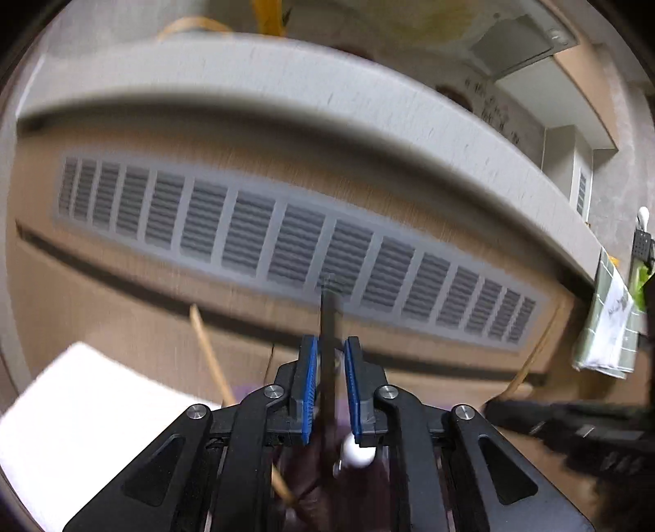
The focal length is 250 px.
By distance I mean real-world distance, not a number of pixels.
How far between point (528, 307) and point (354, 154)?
0.788ft

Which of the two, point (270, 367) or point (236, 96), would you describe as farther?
point (270, 367)

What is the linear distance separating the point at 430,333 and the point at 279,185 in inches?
6.65

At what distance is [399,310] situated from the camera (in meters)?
0.191

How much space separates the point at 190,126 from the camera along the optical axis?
0.141m

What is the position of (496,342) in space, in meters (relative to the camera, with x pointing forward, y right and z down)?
(0.215, 0.176, 0.069)

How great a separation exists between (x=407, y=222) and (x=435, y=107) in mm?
88

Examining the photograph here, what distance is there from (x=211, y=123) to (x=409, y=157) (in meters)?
0.146

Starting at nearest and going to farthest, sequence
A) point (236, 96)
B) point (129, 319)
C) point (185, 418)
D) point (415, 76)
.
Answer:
point (185, 418) → point (236, 96) → point (129, 319) → point (415, 76)

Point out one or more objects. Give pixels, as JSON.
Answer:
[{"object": "wooden stick", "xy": [209, 352]}, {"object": "metal spoon handle", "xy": [329, 328]}]

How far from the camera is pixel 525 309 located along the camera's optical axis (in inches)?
8.30

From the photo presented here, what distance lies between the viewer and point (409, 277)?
7.30 inches

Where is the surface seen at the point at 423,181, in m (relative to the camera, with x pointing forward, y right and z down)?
(0.169, 0.071, -0.071)

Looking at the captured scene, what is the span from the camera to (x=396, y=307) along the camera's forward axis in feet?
0.625

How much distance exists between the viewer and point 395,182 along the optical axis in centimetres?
16.7

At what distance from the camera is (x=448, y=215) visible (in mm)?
177

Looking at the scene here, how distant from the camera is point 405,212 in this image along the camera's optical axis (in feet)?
0.567

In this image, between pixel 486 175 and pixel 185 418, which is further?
pixel 486 175
